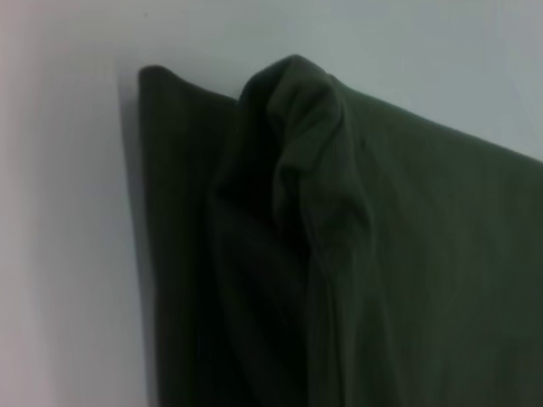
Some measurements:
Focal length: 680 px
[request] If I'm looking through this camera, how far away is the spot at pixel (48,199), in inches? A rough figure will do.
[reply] Approx. 7 inches.
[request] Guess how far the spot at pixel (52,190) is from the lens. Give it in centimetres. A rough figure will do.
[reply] Approx. 18 centimetres.
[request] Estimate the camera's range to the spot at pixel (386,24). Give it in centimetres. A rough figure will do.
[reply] Approx. 30 centimetres.
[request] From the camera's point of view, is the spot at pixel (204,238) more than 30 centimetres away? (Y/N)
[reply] N.
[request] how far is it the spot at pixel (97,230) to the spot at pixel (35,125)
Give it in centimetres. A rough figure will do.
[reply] Approx. 3 centimetres.
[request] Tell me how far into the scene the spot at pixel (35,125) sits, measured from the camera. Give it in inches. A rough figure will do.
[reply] Approx. 7 inches.
